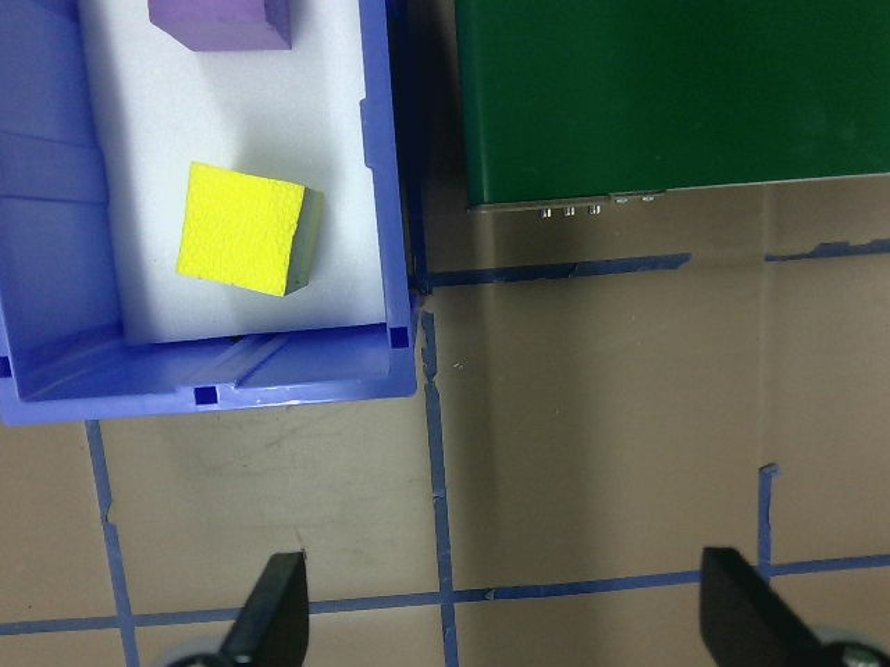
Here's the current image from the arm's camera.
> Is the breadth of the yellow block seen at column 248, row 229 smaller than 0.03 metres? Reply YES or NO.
NO.
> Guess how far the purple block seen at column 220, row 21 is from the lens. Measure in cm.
33.0 centimetres.
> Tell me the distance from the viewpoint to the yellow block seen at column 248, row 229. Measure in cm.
34.2 centimetres.
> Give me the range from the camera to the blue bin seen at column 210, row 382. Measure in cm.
30.8 centimetres.
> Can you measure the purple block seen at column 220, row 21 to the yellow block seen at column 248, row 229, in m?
0.106 metres.
